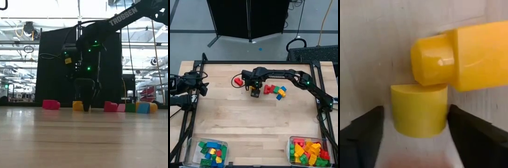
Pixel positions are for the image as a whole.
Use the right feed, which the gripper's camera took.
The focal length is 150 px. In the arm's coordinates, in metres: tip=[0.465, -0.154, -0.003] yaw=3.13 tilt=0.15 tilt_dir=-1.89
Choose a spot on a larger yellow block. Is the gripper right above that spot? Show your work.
Larger yellow block: pixel (491, 52)
Going straight down, the gripper lands at: (418, 110)
Gap right in the image ≈ 0.027 m
Gap up in the image ≈ 0.041 m
Image right, in the arm's axes = (cos(yaw), sin(yaw)) = (cos(3.13), sin(3.13)) = (-1.000, 0.012)
Image up, in the arm's axes = (-sin(yaw), cos(yaw)) = (-0.012, -1.000)
Move = gap right × image right + gap up × image up = 0.027 × (-1.000, 0.012) + 0.041 × (-0.012, -1.000) = (-0.027, -0.041) m
Goal = tip + move = (0.465, -0.154) + (-0.027, -0.041) = (0.438, -0.195) m
Length of the move = √((-0.027)² + (-0.041)²) = 0.049 m
Lined up (within 0.02 m)? 0.049 ≥ 0.02, so no
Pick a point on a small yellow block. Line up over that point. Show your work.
Small yellow block: pixel (418, 112)
Going straight down, the gripper lands at: (418, 110)
Gap right in the image ≈ -0.004 m
Gap up in the image ≈ 0.010 m
Image right, in the arm's axes = (cos(yaw), sin(yaw)) = (cos(3.13), sin(3.13)) = (-1.000, 0.012)
Image up, in the arm's axes = (-sin(yaw), cos(yaw)) = (-0.012, -1.000)
Move = gap right × image right + gap up × image up = -0.004 × (-1.000, 0.012) + 0.010 × (-0.012, -1.000) = (0.004, -0.010) m
Goal = tip + move = (0.465, -0.154) + (0.004, -0.010) = (0.469, -0.164) m
Length of the move = √(0.004² + (-0.010)²) = 0.011 m
Lined up before the move (within 0.02 m)? 0.011 < 0.02, so yes
